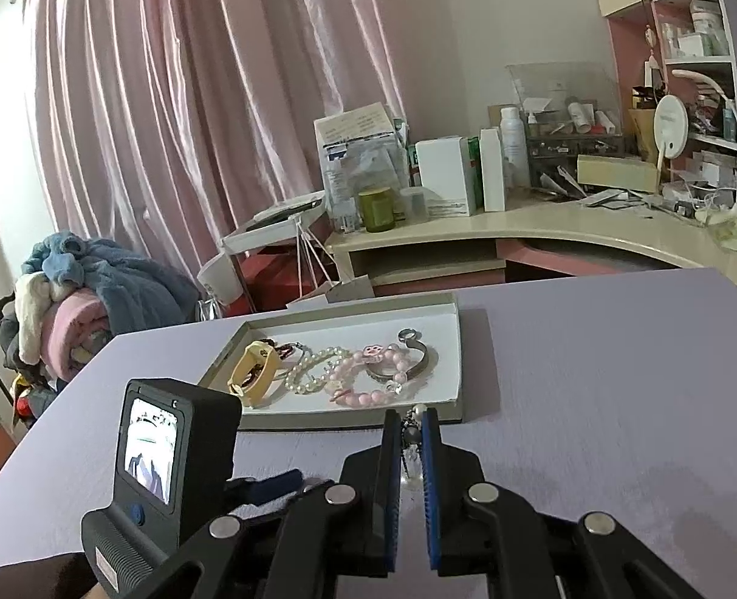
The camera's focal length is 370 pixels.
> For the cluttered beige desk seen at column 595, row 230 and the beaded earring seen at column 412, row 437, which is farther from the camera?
the cluttered beige desk
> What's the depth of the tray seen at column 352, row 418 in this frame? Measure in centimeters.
around 31.3 cm
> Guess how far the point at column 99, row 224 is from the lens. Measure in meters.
around 1.287 m
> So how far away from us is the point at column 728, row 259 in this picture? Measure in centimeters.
around 41.4 cm
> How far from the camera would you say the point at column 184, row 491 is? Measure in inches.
around 5.0 in
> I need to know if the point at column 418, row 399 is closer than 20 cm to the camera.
no
